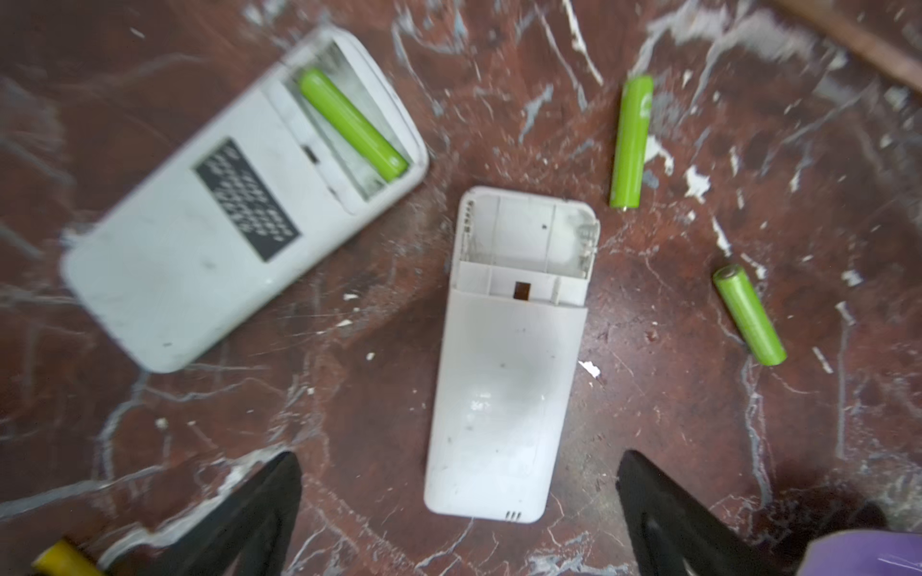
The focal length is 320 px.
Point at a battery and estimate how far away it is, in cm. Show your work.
Location: (731, 281)
Edge pixels: (724, 267), (775, 364)
Size in pixels = √((775 − 724)² + (364 − 267)²) = 110 px
True size ≈ 4.5 cm
Distance = focal length × true size ÷ size in pixels = 320 × 4.5 ÷ 110 = 13.1 cm
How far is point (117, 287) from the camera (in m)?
0.12
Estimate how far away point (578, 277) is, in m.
0.12
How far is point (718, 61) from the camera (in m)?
0.12
